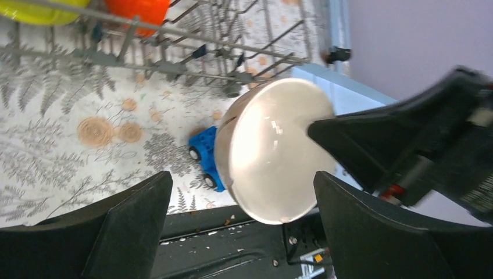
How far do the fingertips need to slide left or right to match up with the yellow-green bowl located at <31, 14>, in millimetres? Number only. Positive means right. -205
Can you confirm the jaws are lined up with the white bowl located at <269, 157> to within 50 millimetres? No.
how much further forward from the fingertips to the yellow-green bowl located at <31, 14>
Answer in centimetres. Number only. 16.4
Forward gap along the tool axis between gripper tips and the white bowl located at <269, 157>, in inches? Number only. 2.7
